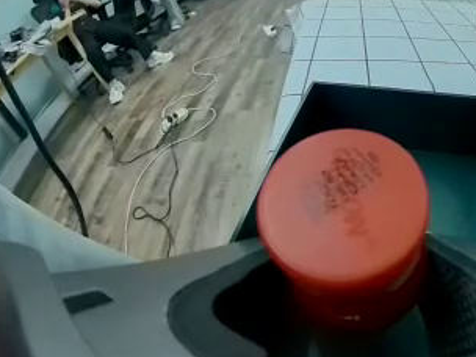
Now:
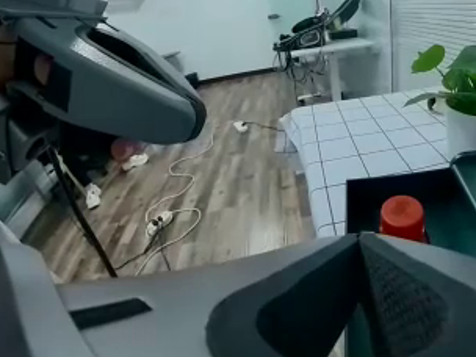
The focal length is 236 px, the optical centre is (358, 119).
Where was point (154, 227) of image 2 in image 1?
[168, 124]
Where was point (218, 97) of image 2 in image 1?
[252, 0]
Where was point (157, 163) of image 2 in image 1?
[182, 61]
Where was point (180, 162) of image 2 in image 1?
[204, 61]
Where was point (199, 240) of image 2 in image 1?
[209, 140]
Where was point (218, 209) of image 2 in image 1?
[233, 110]
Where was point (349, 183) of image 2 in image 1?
[321, 86]
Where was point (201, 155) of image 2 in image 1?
[225, 56]
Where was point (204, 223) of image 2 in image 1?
[217, 123]
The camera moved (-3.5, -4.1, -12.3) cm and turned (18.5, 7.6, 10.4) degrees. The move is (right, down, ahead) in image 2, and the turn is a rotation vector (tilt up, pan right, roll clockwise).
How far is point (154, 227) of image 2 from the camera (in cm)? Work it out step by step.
Match in image 1: (168, 124)
Lens distortion: too large to triangulate
Depth ≈ 108.9 cm
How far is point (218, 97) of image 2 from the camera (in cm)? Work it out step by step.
Match in image 1: (252, 0)
Lens distortion: too large to triangulate
Depth ≈ 345.6 cm
